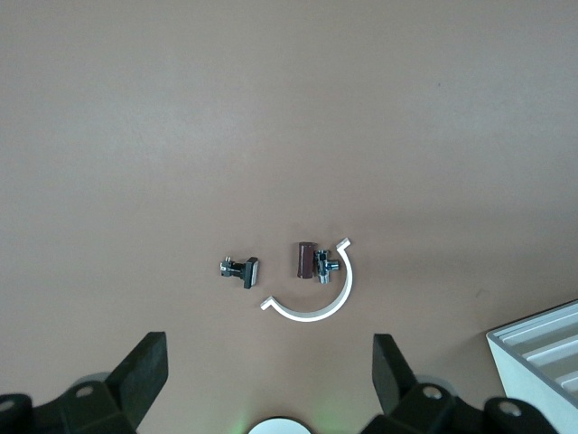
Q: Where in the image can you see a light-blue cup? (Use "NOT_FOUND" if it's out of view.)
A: NOT_FOUND
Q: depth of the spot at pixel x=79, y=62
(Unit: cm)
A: It's roughly 58.1 centimeters from the lens.
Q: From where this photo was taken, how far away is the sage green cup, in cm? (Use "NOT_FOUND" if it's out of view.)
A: NOT_FOUND
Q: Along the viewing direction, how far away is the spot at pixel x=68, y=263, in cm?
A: 63.7 centimeters from the camera.
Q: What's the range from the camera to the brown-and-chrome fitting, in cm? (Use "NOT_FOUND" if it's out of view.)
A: I'd say 61.5 centimeters.
